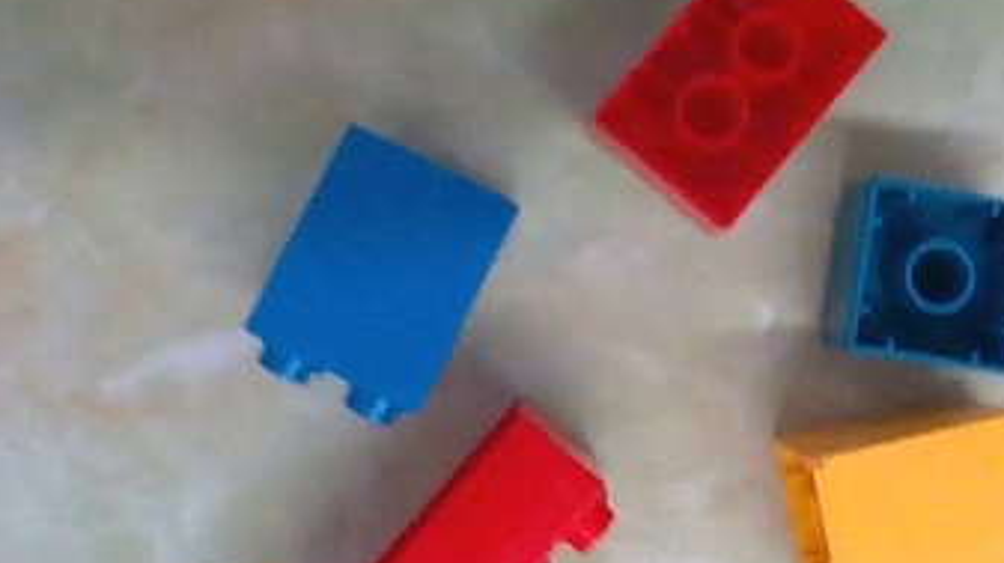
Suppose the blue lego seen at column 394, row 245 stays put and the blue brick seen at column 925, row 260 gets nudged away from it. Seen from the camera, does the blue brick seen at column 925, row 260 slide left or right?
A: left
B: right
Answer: B: right
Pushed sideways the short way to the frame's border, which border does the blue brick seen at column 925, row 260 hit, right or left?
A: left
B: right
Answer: B: right
